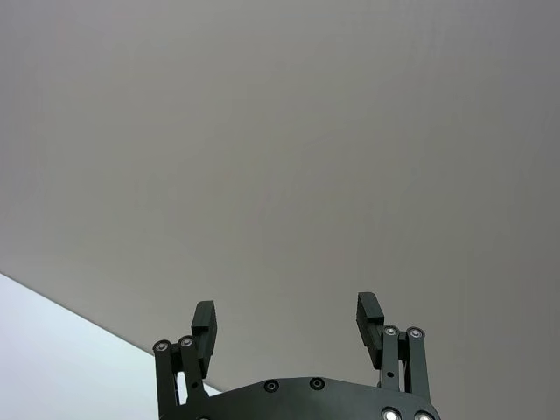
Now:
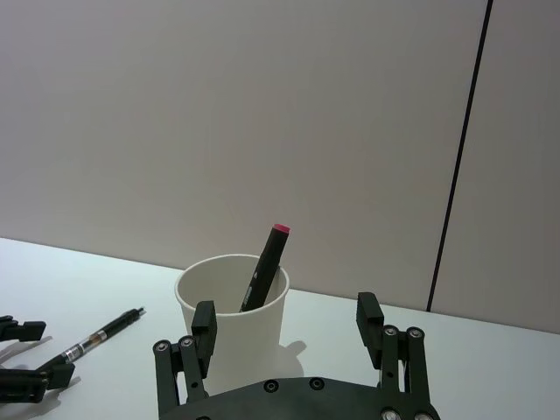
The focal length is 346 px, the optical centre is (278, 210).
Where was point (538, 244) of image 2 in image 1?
out of view
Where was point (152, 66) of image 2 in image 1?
[229, 120]
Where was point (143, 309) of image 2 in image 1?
out of view
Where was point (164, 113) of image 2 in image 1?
[229, 179]
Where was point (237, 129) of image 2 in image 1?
[321, 220]
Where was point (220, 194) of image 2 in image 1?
[277, 299]
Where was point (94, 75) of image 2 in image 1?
[158, 119]
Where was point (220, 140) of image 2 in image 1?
[295, 229]
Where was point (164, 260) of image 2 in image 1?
hidden
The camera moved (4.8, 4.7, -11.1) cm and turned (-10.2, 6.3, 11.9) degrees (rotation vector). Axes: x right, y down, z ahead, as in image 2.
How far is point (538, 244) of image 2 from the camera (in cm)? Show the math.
Match in image 1: out of view, so can't triangulate
Depth ≈ 35.5 cm
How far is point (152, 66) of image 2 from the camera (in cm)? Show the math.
Match in image 1: (229, 120)
Lens distortion: small
Corrected for the turn = (229, 120) rotated by (10.2, -6.3, -11.9) degrees = (159, 65)
Disparity in x = 159 − 152 = 7 px, too small to triangulate
Depth ≈ 40.2 cm
